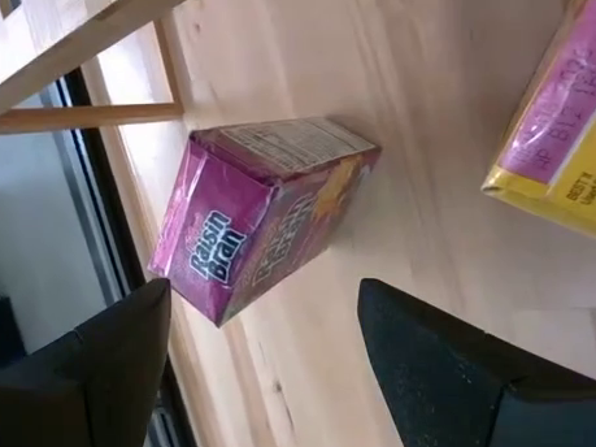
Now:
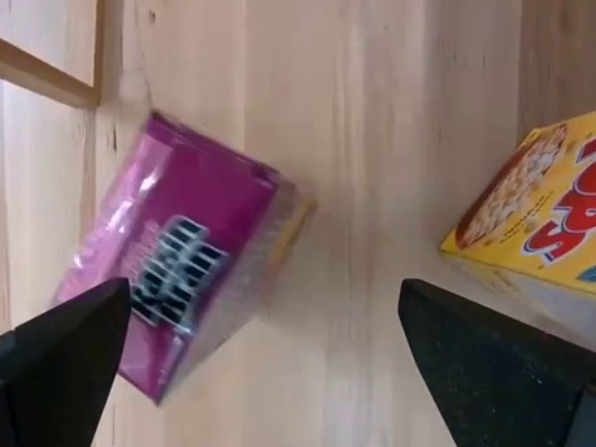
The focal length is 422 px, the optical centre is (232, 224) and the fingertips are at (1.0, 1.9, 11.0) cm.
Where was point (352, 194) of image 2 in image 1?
[396, 117]
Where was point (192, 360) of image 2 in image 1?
[242, 299]
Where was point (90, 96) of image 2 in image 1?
[174, 110]
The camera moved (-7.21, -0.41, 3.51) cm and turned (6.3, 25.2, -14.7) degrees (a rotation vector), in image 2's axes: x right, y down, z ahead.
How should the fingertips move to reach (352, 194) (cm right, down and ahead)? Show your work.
Match in image 1: (396, 117)
Lens distortion: small
Corrected for the turn = (396, 117) rotated by (-6.3, -25.2, 14.7) degrees = (217, 190)
Shift in x = 217 - 352 = -135 px
Pixels from centre = 217 - 232 = -15 px
Depth = (focal length · move right - pixels from centre · move ahead) / shift = (422 · (-7.21) - (-15) · 3.51) / (-135) = (-3042.62 - (-52.65)) / (-135) = -2989.97 / (-135) = 22.1 cm
Right of the camera = (x - centre x) · depth / focal length = (352 - 232) · 22.1 / 422 = 6.3 cm
Down from the camera = (y - centre y) · depth / focal length = (194 - 224) · 22.1 / 422 = -1.6 cm
From the fingertips = (right, down, depth) - fingertips = (6.3, -1.6, 22.1) - (1.0, 1.9, 11.0) = (5.3, -3.5, 11.1) cm
Is that point where the fingertips would close? no
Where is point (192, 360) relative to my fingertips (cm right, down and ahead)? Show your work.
Match in image 1: (242, 299)
Lens distortion: small
Corrected for the turn = (242, 299) rotated by (-6.3, -25.2, 14.7) degrees = (15, 333)
Shift in x = 15 - 192 = -177 px
Pixels from centre = 15 - 232 = -217 px
Depth = (focal length · move right - pixels from centre · move ahead) / shift = (422 · (-7.21) - (-217) · 3.51) / (-177) = (-3042.62 - (-761.67)) / (-177) = -2280.95 / (-177) = 12.9 cm
Right of the camera = (x - centre x) · depth / focal length = (192 - 232) · 12.9 / 422 = -1.2 cm
Down from the camera = (y - centre y) · depth / focal length = (360 - 224) · 12.9 / 422 = 4.2 cm
From the fingertips = (right, down, depth) - fingertips = (-1.2, 4.2, 12.9) - (1.0, 1.9, 11.0) = (-2.2, 2.3, 1.9) cm
Is that point where the fingertips would close? no
